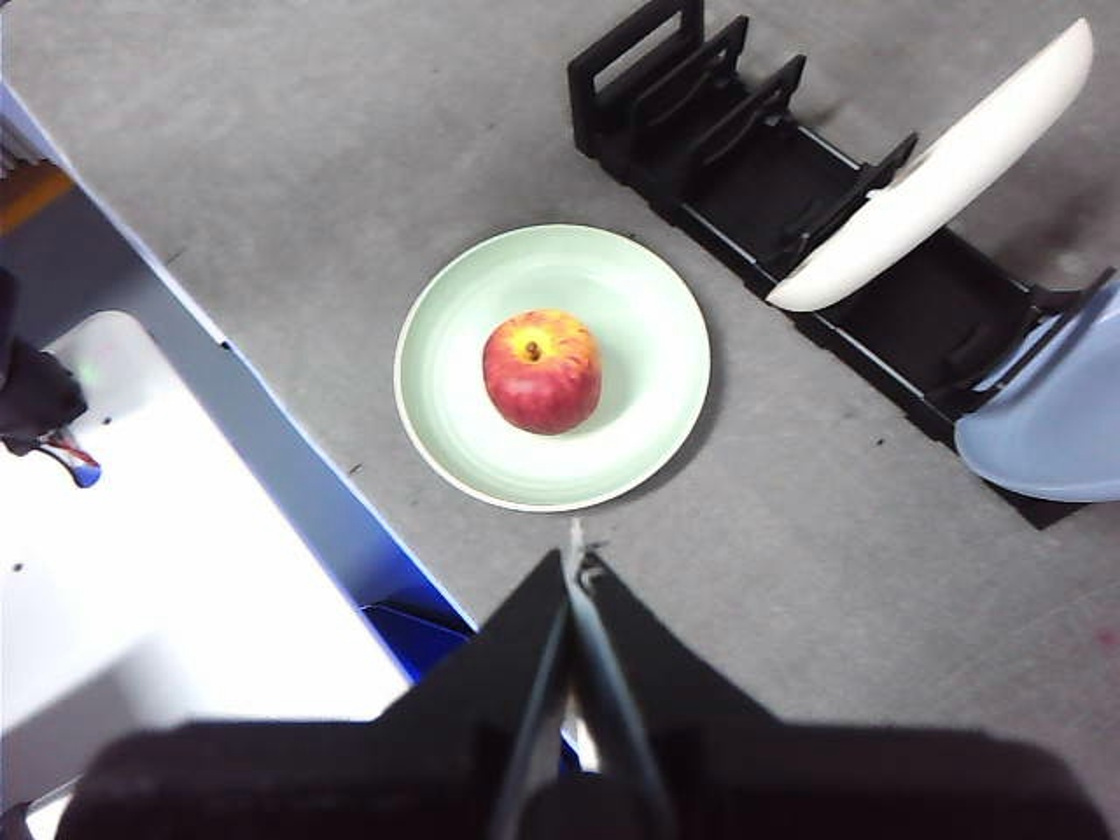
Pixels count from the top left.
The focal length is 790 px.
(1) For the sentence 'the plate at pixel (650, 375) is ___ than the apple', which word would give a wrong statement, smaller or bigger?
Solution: smaller
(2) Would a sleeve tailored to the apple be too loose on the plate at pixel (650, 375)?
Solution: no
